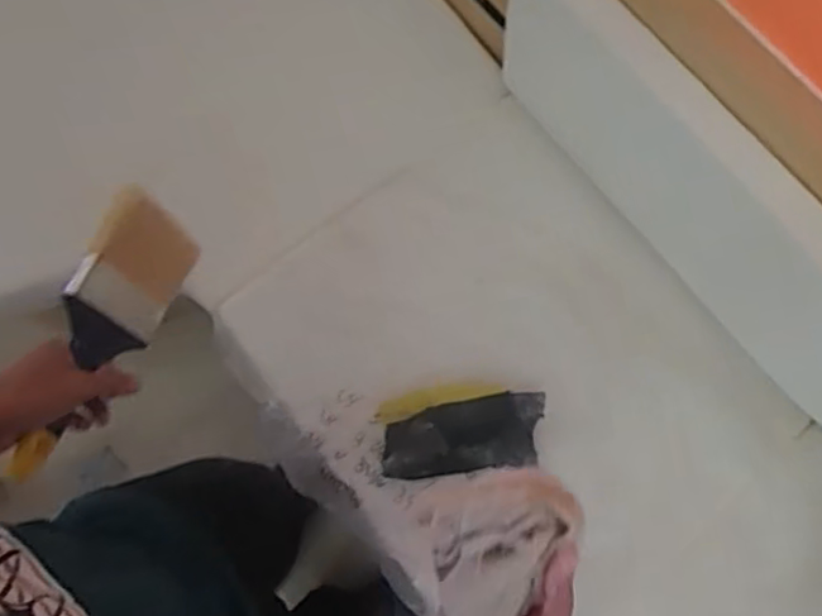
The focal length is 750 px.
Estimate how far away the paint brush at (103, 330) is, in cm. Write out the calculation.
Edges: (166, 209), (9, 482)
Real size parallel to the image plane ≈ 28.0 cm
Size in pixels = √((166 - 9)² + (482 - 209)²) = 315 px
Depth = focal length × real size / size in pixels = 750 × 28.0 / 315 = 66.7 cm
